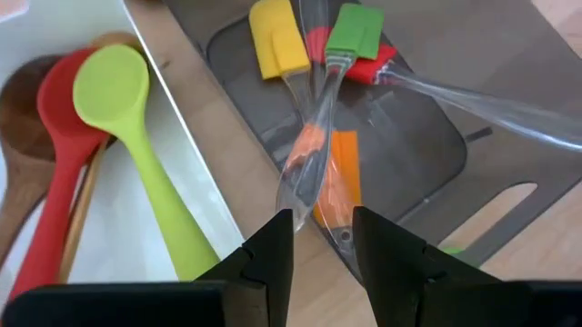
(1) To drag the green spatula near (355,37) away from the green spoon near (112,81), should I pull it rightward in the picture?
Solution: yes
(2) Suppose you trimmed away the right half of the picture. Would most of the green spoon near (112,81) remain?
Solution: yes
